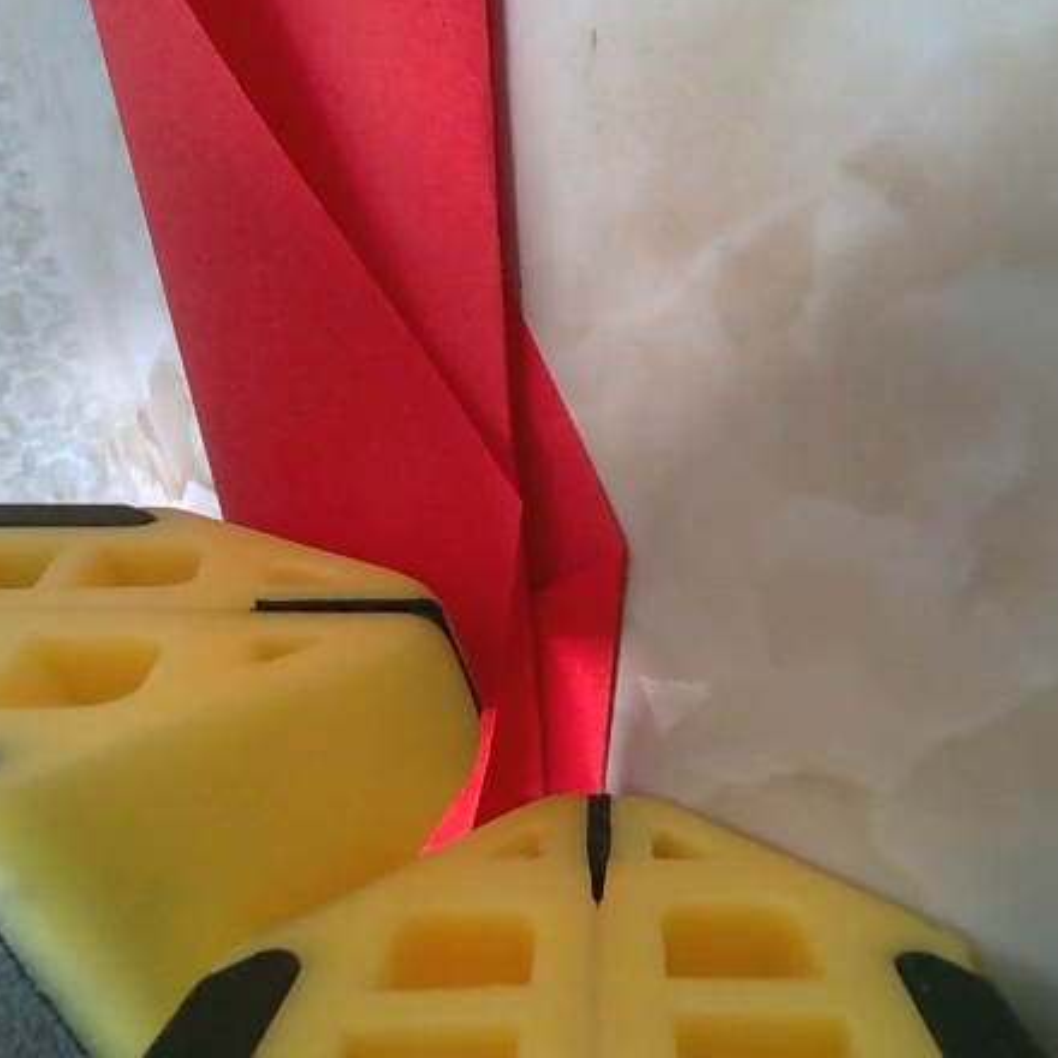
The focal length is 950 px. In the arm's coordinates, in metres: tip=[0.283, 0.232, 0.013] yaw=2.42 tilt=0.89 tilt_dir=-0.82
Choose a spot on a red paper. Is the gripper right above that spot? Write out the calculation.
Red paper: at (299, 46)
Where the gripper would land: (631, 832)
Gap right in the image ≈ -0.041 m
Gap up in the image ≈ 0.073 m
Image right, in the arm's axes = (cos(yaw), sin(yaw)) = (cos(2.42), sin(2.42)) = (-0.751, 0.661)
Image up, in the arm's axes = (-sin(yaw), cos(yaw)) = (-0.661, -0.751)
Move = gap right * image right + gap up * image up = -0.041 * (-0.751, 0.661) + 0.073 * (-0.661, -0.751) = (-0.017, -0.082) m
Goal = tip + move = (0.283, 0.232) + (-0.017, -0.082) = (0.266, 0.150) m
Distance to move = sqrt((-0.017)^2 + (-0.082)^2) = 0.084 m
Lined up (within 0.02 m)? 0.084 >= 0.02, so no
